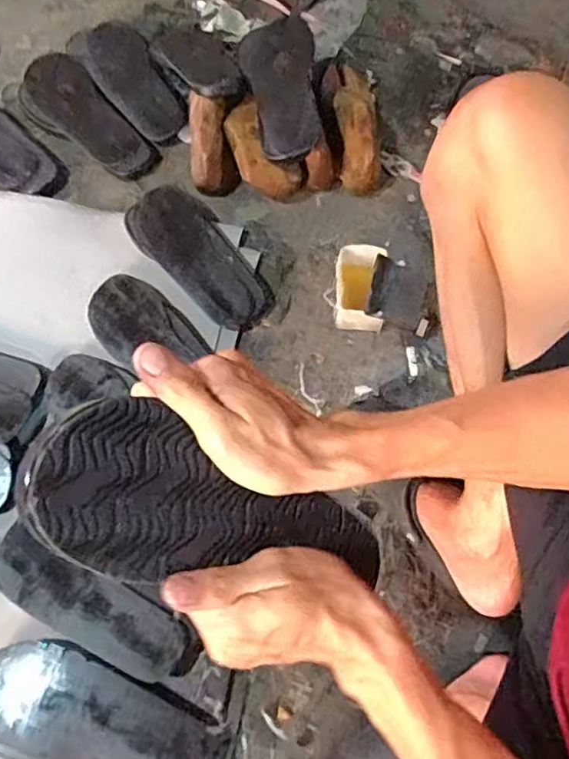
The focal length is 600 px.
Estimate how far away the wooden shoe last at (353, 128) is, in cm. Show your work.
Edge pixels: (340, 62), (369, 196)
Physical span: about 20.1 cm
Span in pixels = sqrt((369 - 340)^2 + (196 - 62)^2) = 137 px
Depth = focal length * physical span / span in pixels = 600 * 20.1 / 137 = 88.0 cm
